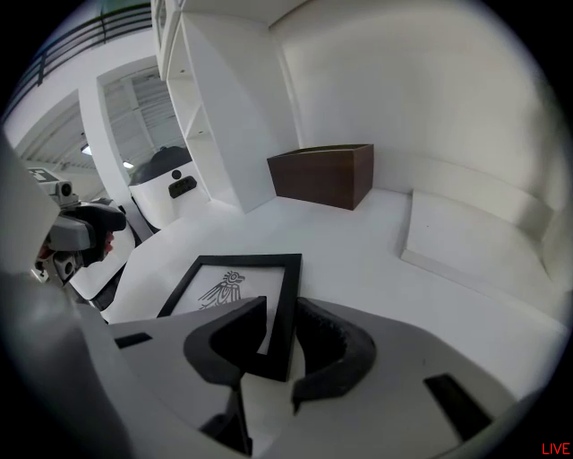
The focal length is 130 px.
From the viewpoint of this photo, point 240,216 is 30.0 cm away.
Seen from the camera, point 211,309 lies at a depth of 7.5 cm.
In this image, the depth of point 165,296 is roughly 15.0 cm.
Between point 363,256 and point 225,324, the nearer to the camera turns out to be point 225,324.
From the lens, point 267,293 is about 13.0 cm away.
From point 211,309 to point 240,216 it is 24.6 cm.
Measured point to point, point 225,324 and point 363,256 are 14.6 cm apart.
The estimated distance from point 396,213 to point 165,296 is 37.9 cm.
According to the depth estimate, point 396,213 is 18.1 cm from the camera.
